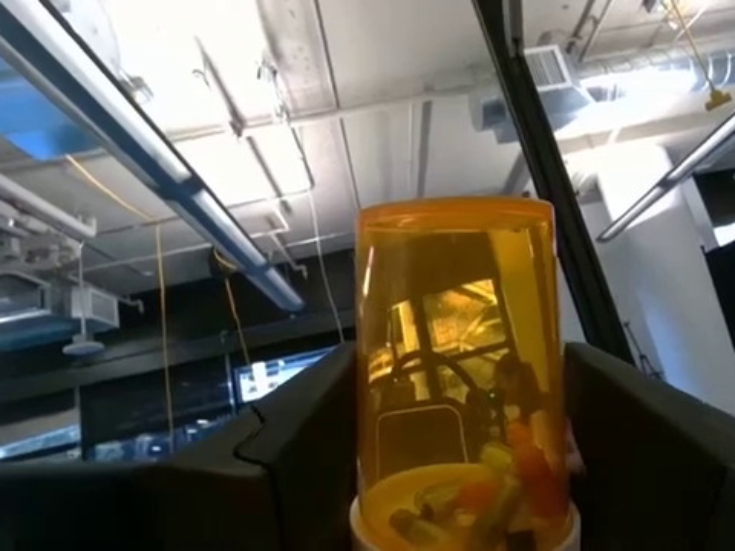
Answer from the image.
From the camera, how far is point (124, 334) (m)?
~4.912 m
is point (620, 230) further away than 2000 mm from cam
yes
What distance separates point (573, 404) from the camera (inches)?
~3.8 in
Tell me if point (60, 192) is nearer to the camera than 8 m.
yes
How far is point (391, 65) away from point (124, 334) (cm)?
~363.9 cm
